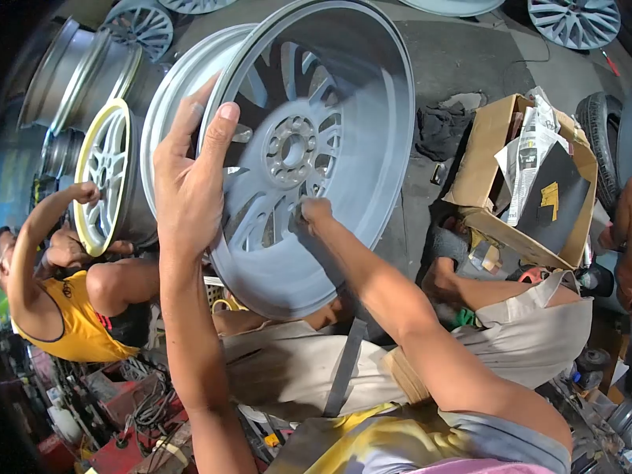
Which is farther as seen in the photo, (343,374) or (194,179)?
(343,374)

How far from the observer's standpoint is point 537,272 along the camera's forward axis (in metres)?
0.49

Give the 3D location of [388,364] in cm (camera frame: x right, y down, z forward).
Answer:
(9.9, 18.3, 30.1)

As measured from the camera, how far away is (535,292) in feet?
0.82

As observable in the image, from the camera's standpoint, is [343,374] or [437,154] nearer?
[343,374]

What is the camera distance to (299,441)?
0.26 meters

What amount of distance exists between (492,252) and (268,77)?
2.397 feet

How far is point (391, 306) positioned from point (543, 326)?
237mm

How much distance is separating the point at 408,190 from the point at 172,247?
25.21 inches

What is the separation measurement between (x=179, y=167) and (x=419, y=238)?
2.123 ft

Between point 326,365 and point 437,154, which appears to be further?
point 437,154

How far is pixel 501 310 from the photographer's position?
304 mm

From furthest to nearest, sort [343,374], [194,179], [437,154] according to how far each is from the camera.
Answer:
[437,154], [343,374], [194,179]

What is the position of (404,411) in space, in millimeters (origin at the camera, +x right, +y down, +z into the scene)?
(132, 277, 292)

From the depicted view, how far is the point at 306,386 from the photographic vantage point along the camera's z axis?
0.33 m

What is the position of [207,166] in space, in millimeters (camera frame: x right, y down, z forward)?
(-73, -47, 146)

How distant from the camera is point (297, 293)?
1.392ft

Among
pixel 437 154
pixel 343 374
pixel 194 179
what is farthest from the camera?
pixel 437 154

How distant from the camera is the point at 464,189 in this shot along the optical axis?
495mm

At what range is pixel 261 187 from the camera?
1.446 feet

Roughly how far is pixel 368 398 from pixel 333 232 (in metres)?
0.29

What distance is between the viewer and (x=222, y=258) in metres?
0.22

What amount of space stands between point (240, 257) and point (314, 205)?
18.0 cm
